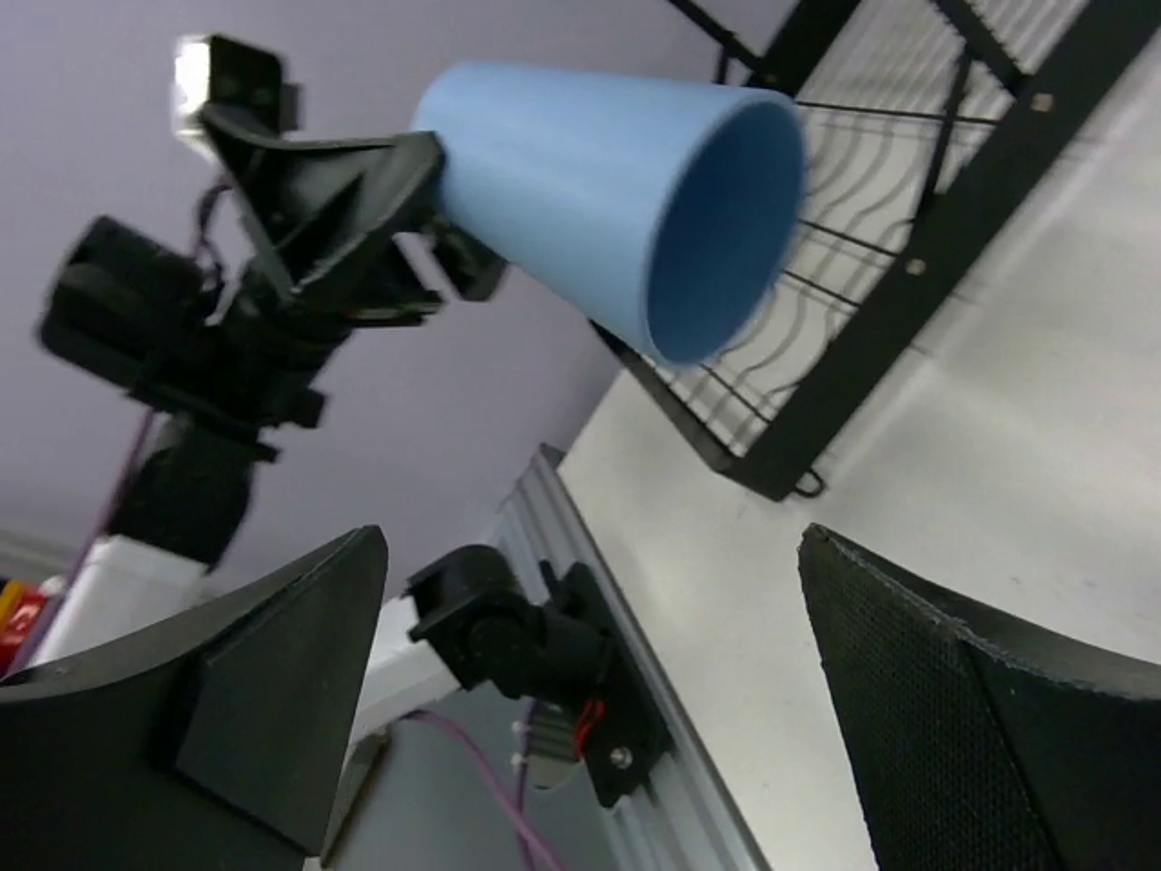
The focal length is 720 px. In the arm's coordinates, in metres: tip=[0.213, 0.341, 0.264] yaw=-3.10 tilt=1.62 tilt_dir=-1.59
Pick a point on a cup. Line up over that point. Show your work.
Cup: at (617, 200)
Going straight down, the gripper lands at: (1133, 787)
Offset right in the picture ≈ 0.023 m (measured in the arm's xy plane; from this camera angle, the point appears left of the landing spot)
Offset up in the picture ≈ 0.102 m
Picture right, in the arm's axes = (cos(yaw), sin(yaw)) = (cos(-3.10), sin(-3.10)) = (-0.999, -0.042)
Picture up, in the arm's axes = (-sin(yaw), cos(yaw)) = (0.042, -0.999)
Move = offset right × picture right + offset up × picture up = 0.023 × (-0.999, -0.042) + 0.102 × (0.042, -0.999) = (-0.019, -0.103) m
Target = tip + move = (0.213, 0.341) + (-0.019, -0.103) = (0.194, 0.238) m
Length of the move = √((-0.019)² + (-0.103)²) = 0.105 m
Lined up to begin with (within 0.02 m)? 0.105 ≥ 0.02, so no
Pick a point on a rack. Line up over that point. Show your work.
Rack: at (907, 236)
Going straight down, the gripper lands at: (1133, 787)
Offset right in the picture ≈ 0.047 m (measured in the arm's xy plane; from this camera angle, the point appears left of the landing spot)
Offset up in the picture ≈ 0.236 m
Picture right, in the arm's axes = (cos(yaw), sin(yaw)) = (cos(-3.10), sin(-3.10)) = (-0.999, -0.042)
Picture up, in the arm's axes = (-sin(yaw), cos(yaw)) = (0.042, -0.999)
Move = offset right × picture right + offset up × picture up = 0.047 × (-0.999, -0.042) + 0.236 × (0.042, -0.999) = (-0.037, -0.238) m
Target = tip + move = (0.213, 0.341) + (-0.037, -0.238) = (0.176, 0.103) m
Length of the move = √((-0.037)² + (-0.238)²) = 0.241 m
Lined up to begin with (within 0.02 m)? 0.241 ≥ 0.02, so no
